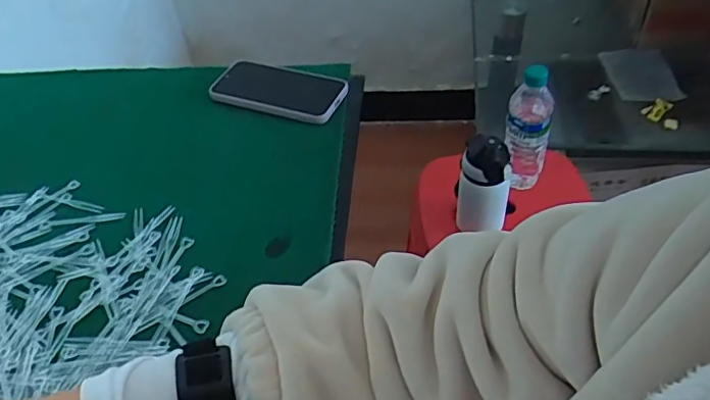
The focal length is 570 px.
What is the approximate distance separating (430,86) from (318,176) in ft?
3.487

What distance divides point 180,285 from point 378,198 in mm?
1131

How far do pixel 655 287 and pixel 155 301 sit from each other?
15.35 inches

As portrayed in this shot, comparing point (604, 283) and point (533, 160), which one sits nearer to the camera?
point (604, 283)

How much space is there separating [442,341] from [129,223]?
35.1 centimetres

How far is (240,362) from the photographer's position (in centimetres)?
37.4

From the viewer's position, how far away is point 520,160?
0.910 metres

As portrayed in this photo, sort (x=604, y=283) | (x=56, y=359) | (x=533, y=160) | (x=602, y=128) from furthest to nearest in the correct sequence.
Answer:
(x=602, y=128), (x=533, y=160), (x=56, y=359), (x=604, y=283)

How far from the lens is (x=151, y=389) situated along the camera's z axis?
36.2 centimetres

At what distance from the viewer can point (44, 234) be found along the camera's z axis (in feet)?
1.824

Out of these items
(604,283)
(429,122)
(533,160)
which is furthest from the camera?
(429,122)

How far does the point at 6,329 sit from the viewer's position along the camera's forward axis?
1.574ft

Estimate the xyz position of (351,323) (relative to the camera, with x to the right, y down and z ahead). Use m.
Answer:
(-0.002, 0.082, 0.379)

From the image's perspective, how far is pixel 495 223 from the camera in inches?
34.19

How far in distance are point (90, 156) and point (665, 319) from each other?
2.073 ft

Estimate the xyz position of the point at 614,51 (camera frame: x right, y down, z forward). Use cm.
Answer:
(55.1, -31.5, 121.1)

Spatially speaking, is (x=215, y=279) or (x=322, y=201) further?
(x=322, y=201)

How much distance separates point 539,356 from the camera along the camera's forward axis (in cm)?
31.3

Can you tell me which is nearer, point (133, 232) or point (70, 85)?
point (133, 232)

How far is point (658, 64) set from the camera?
3.794 feet

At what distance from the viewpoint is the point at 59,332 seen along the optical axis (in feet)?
1.567

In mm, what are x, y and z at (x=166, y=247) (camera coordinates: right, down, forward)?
(-176, 44, 532)

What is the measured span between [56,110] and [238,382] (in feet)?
1.546
